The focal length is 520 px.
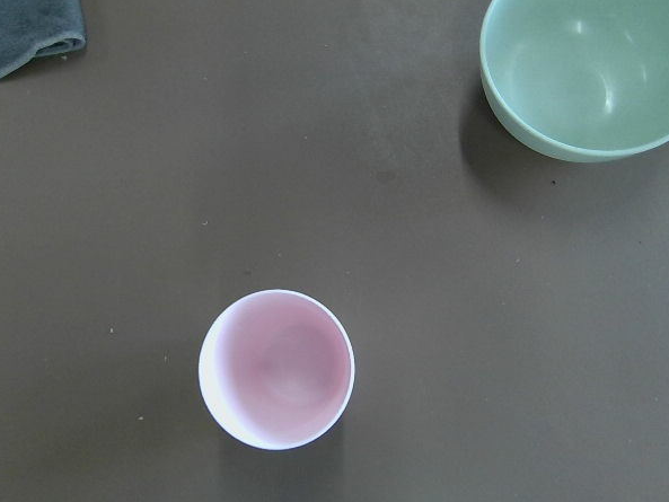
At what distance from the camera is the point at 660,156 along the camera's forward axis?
34.4 centimetres

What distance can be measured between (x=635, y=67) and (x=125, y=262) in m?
0.361

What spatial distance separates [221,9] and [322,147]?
0.440ft

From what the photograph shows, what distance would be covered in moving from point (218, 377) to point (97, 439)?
0.122 meters

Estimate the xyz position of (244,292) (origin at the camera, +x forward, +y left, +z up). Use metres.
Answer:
(0.349, 0.060, -0.028)

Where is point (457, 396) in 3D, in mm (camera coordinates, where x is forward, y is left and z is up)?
(326, -77, -91)

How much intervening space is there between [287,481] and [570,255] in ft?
0.754

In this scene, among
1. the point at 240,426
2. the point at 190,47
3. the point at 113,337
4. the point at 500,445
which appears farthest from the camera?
the point at 190,47

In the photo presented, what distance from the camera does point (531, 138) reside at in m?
0.301

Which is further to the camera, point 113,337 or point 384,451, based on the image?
point 113,337

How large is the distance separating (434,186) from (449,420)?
15.1 centimetres

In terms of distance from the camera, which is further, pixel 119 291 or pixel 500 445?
pixel 119 291

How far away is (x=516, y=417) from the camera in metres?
0.321

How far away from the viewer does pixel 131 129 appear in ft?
1.234

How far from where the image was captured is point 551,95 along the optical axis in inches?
13.81

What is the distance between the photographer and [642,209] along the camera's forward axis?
0.339 m

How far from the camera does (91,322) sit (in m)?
0.352

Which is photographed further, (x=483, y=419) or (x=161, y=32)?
(x=161, y=32)

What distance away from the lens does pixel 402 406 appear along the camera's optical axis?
1.075 ft

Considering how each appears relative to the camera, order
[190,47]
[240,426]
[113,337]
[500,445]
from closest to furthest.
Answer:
1. [240,426]
2. [500,445]
3. [113,337]
4. [190,47]

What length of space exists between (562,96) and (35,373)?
39.9 cm

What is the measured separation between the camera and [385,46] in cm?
37.3

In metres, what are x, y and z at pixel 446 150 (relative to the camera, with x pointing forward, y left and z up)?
(0.356, -0.076, 0.069)
